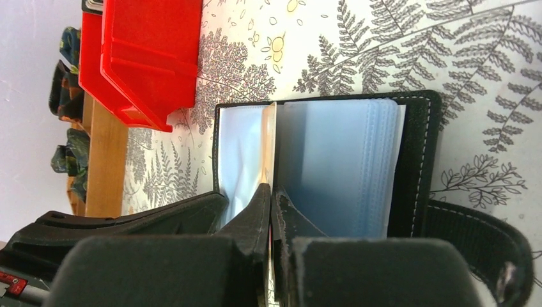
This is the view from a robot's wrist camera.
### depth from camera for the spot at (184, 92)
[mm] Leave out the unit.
249

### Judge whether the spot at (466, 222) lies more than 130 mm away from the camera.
No.

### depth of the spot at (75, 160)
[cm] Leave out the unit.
42.0

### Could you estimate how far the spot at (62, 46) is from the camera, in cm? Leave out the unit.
53.1

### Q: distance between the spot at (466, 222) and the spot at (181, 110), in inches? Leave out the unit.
10.0

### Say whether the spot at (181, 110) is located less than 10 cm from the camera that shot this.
No.

